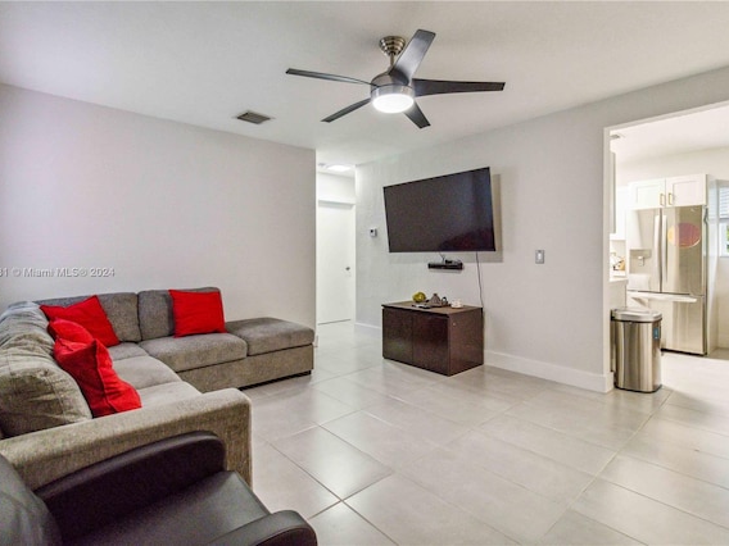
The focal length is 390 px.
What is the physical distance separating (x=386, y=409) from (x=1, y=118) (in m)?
3.77

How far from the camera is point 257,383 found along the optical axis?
355cm

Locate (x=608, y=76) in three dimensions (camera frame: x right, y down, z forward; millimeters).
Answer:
(1805, -1456, 2911)

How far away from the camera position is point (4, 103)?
304cm

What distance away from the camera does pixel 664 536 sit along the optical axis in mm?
1670

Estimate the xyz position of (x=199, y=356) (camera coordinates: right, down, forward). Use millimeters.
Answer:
(-1327, 675, 3133)

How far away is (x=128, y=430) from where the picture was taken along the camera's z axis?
1.36 metres

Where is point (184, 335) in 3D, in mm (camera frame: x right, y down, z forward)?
(-1614, 556, 3484)

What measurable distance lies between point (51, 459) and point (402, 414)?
2.20m

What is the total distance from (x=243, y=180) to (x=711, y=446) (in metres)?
4.53

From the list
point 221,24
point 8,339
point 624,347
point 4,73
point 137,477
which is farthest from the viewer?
point 624,347

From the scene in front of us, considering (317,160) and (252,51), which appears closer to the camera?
(252,51)

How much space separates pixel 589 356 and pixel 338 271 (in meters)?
4.25

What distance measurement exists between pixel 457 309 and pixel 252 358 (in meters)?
2.13

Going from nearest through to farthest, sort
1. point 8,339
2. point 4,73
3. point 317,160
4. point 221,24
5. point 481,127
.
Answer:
point 8,339 < point 221,24 < point 4,73 < point 481,127 < point 317,160

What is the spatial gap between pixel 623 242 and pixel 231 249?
541 centimetres

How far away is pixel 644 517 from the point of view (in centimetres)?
179

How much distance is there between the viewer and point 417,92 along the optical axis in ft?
8.30

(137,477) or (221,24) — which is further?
(221,24)

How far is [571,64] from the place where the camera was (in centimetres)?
273

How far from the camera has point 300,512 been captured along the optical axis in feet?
6.08

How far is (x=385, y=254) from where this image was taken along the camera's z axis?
548 cm

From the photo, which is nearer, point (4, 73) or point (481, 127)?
point (4, 73)
